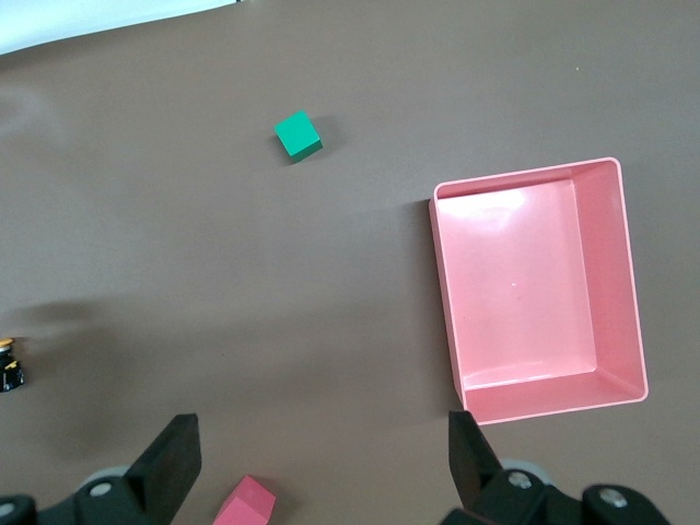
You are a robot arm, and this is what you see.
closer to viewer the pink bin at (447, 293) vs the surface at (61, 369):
pink bin at (447, 293)
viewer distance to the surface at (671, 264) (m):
0.63
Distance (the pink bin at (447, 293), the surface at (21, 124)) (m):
0.69
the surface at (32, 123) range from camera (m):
0.64
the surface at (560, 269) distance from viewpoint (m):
0.64
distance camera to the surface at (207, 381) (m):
0.66
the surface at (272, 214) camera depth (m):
0.64
